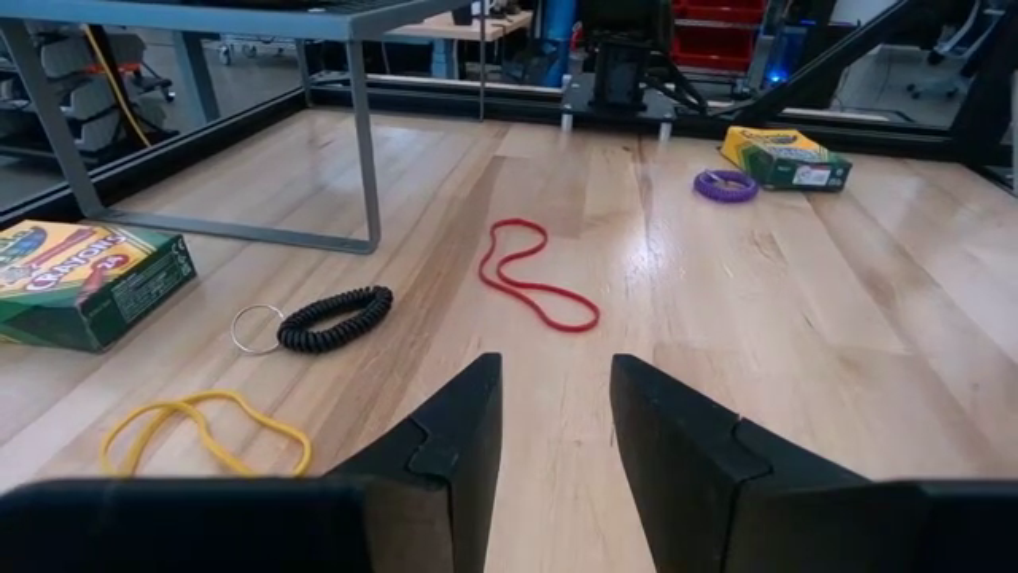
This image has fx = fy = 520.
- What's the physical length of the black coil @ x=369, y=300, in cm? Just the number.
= 5.8
